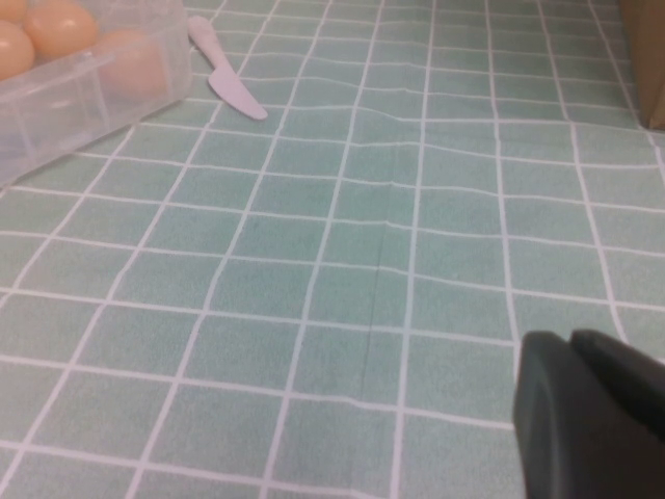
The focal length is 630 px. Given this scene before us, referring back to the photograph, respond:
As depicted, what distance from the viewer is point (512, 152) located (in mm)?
391

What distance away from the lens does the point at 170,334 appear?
0.284 meters

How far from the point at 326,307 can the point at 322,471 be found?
83 mm

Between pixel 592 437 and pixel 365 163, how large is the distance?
0.316 meters

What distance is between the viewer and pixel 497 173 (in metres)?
0.375

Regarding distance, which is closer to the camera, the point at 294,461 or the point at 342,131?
the point at 294,461

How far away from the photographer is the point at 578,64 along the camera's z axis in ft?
1.569

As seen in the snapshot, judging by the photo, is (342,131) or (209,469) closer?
(209,469)

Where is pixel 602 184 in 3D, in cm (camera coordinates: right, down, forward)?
(16.0, -4.2, 36.5)

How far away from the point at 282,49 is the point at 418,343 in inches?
12.33

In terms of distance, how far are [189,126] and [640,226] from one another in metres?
0.279

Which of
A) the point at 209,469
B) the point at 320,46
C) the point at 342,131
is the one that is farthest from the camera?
the point at 320,46

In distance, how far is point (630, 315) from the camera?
0.290m

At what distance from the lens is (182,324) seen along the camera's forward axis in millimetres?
289

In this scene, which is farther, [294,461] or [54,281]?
[54,281]

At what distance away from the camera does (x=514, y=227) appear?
0.338 m

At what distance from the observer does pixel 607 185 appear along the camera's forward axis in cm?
36.4

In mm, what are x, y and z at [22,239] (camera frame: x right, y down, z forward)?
(-160, -9, 335)

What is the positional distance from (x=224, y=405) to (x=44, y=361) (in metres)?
0.084

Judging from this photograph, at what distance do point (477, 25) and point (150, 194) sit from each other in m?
0.328

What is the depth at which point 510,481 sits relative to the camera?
231 mm

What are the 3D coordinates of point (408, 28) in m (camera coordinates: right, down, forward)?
(0.071, -0.192, 0.531)

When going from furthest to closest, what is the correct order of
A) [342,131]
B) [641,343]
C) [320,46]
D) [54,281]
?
1. [320,46]
2. [342,131]
3. [54,281]
4. [641,343]
